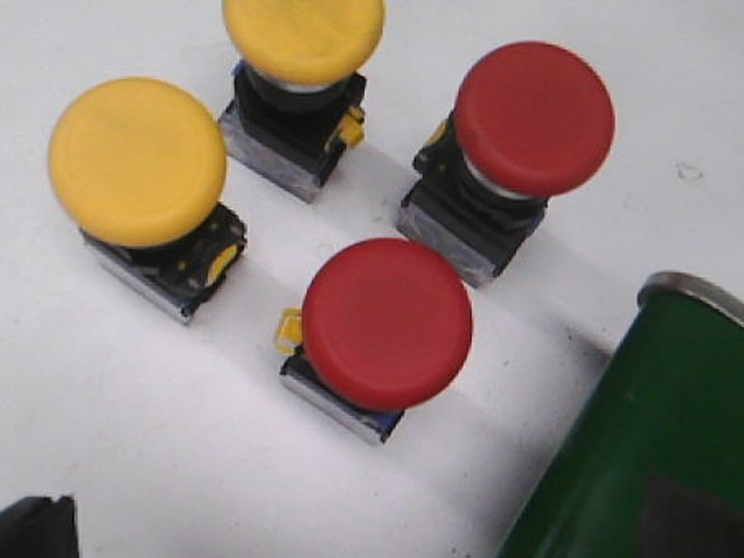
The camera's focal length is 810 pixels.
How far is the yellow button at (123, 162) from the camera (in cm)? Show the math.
Physical size ≈ 3.7 cm
Endpoints: (50, 162), (225, 162)
Size in pixels = 225 − 50 = 175 px
Depth = focal length × physical size ÷ size in pixels = 810 × 3.7 ÷ 175 = 17.1 cm
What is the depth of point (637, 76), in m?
0.280
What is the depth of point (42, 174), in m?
0.250
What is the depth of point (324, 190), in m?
0.258
